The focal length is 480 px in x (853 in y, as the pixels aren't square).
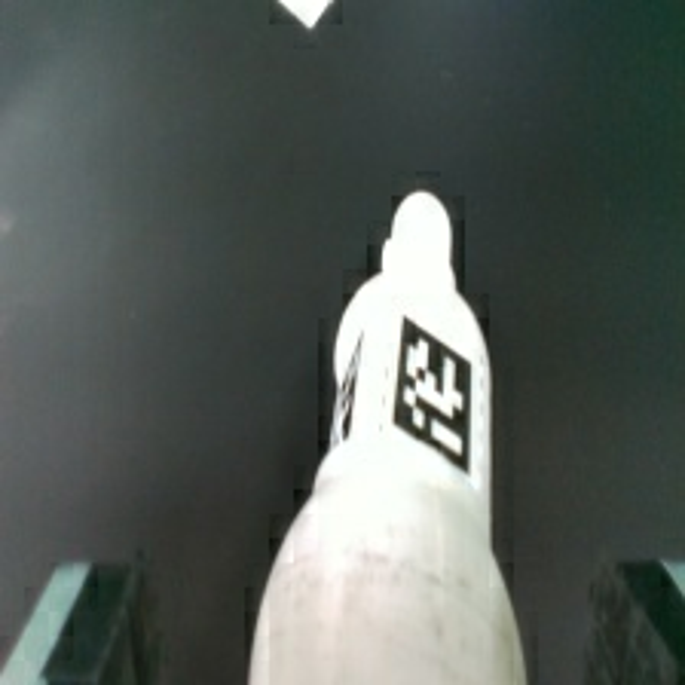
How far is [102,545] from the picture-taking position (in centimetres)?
15.0

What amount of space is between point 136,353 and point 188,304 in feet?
0.066

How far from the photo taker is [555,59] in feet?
0.713

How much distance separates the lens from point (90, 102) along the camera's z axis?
0.209 meters

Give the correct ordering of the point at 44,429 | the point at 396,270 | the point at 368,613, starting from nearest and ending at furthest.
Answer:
1. the point at 368,613
2. the point at 396,270
3. the point at 44,429

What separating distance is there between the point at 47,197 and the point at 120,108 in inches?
1.41

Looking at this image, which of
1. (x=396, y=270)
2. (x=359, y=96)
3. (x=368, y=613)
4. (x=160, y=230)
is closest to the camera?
(x=368, y=613)

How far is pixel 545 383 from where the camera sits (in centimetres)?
16.7

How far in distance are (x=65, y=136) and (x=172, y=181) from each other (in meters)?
0.050

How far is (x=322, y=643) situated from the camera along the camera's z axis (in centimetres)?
8.5

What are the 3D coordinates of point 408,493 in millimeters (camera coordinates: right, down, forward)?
(12, 18, 97)

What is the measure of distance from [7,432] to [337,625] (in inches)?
5.35

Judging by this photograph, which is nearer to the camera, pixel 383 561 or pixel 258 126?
pixel 383 561

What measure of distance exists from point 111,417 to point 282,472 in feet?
0.195

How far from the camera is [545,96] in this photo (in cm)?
21.0

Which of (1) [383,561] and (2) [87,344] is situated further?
(2) [87,344]

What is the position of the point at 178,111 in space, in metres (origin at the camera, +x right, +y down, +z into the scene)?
(-0.072, -0.054, 0.207)

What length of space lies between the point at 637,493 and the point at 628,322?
0.124 ft

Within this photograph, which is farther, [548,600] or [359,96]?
[359,96]

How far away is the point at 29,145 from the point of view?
201 millimetres

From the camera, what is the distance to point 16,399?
0.543 feet

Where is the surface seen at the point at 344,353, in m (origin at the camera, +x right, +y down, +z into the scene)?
(-0.001, 0.003, 0.137)

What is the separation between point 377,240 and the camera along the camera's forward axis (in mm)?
186
